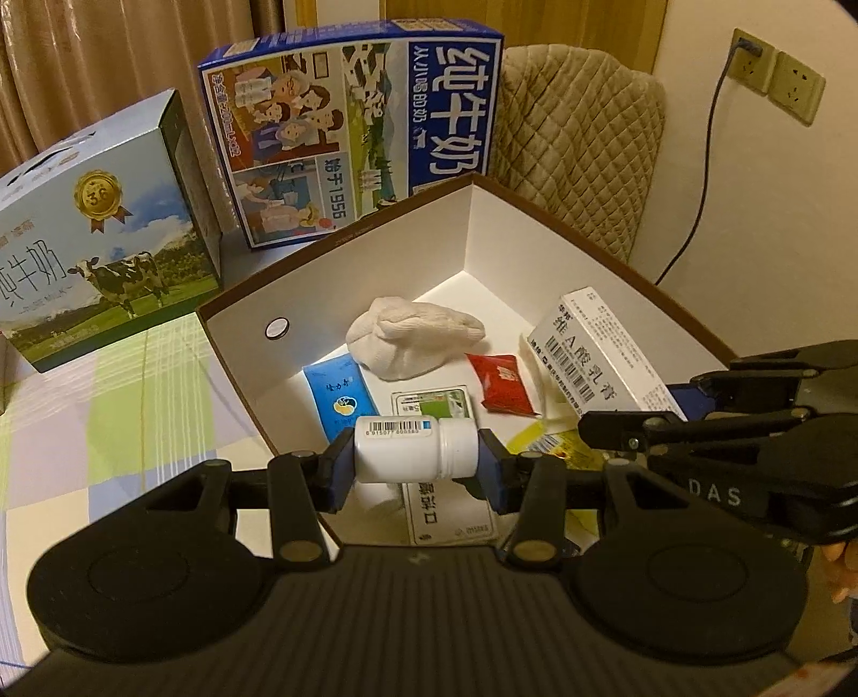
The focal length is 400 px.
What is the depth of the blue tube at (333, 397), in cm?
31.5
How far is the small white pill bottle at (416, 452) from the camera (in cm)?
14.3
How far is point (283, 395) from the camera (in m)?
0.309
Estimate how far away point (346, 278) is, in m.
0.291
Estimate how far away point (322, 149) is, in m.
0.343
